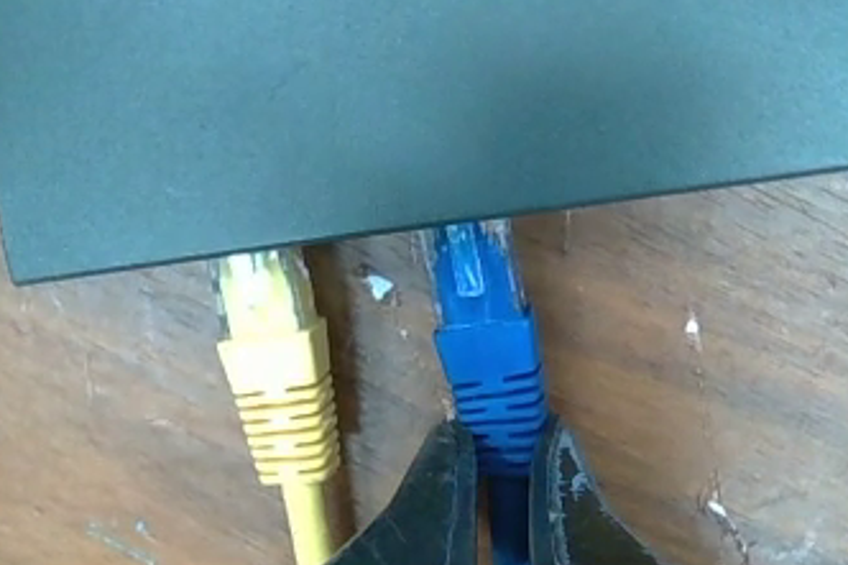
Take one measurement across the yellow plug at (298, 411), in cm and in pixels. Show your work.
True size: about 1.2 cm
Opposite edges: (244, 420), (332, 407)
Apparent size = sqrt((332 - 244)^2 + (420 - 407)^2) = 89 px
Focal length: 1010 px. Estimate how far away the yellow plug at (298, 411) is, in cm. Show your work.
Distance from the camera = focal length * true size / apparent size = 1010 * 1.2 / 89 = 13.6 cm
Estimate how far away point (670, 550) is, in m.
0.154
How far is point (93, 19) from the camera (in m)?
0.121
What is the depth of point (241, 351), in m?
0.139
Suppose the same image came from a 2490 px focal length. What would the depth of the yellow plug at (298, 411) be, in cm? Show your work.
Distance from the camera = focal length * true size / apparent size = 2490 * 1.2 / 89 = 33.6 cm
